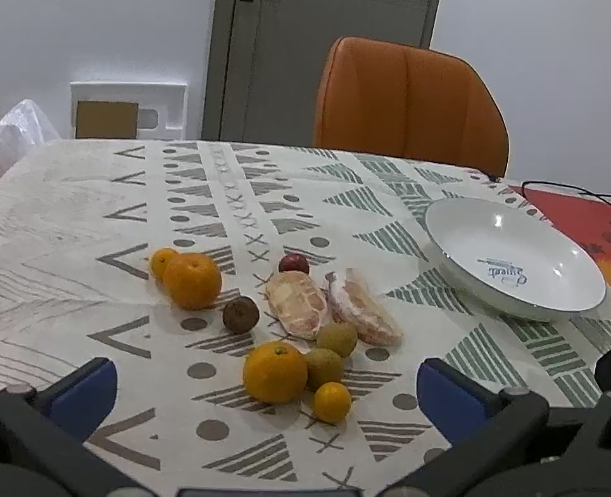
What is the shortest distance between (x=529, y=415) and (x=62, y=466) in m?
0.09

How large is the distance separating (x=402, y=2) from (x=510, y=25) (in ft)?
1.75

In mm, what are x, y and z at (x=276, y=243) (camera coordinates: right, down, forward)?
(-26, -5, 417)

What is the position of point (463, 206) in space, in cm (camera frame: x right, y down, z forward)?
(17.6, -4.6, 50.3)

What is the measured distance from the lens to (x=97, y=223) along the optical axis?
1.320 feet

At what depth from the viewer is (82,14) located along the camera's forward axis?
56.74 inches

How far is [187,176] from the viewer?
525mm

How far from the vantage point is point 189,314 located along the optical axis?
330 millimetres

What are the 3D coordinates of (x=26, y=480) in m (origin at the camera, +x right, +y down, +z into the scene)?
(-0.041, 0.035, 0.055)

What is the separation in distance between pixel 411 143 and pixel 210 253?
0.71 metres

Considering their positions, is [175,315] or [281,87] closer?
[175,315]

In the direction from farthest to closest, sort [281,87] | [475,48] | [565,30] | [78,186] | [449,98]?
1. [281,87]
2. [475,48]
3. [565,30]
4. [449,98]
5. [78,186]

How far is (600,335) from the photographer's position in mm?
395

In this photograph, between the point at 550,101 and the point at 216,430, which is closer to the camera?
the point at 216,430

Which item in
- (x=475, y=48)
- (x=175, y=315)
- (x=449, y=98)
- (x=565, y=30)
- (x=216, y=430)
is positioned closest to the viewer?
(x=216, y=430)

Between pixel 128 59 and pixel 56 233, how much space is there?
1.46 meters

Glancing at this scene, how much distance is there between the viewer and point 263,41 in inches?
65.51

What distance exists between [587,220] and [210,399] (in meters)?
0.68

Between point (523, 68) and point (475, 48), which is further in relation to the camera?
point (475, 48)

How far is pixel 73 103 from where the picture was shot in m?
1.56

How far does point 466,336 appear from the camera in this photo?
14.13 inches

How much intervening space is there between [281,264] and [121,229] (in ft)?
0.49

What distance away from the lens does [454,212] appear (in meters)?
0.49
